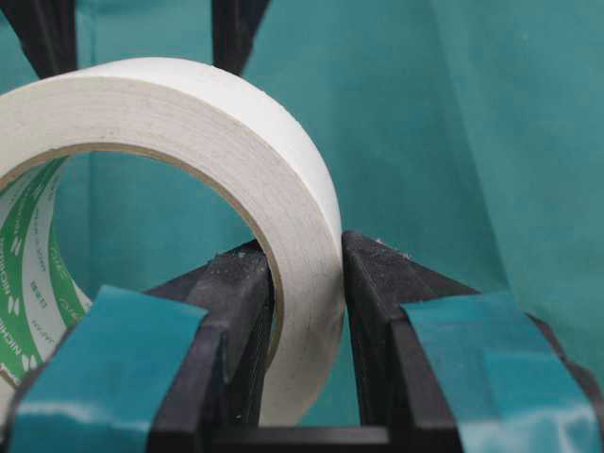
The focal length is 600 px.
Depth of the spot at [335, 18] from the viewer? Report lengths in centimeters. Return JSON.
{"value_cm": 43.9}

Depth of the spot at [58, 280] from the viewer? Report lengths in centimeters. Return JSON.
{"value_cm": 17.7}

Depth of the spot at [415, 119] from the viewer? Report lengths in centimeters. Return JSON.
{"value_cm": 39.8}

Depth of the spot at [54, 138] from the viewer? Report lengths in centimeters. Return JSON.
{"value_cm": 12.0}

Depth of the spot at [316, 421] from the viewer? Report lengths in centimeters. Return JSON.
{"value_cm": 33.3}

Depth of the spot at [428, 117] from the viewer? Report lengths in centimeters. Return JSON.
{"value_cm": 39.7}

